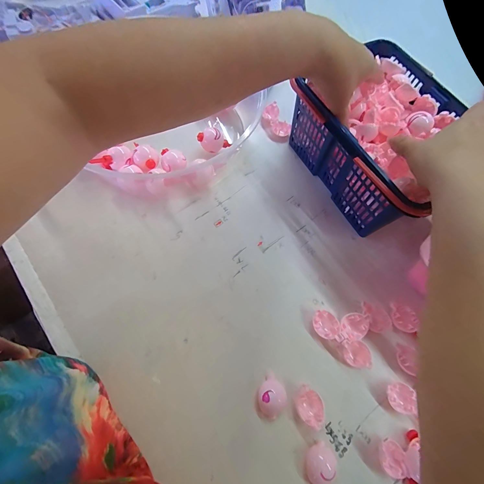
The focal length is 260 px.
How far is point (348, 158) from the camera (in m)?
0.29
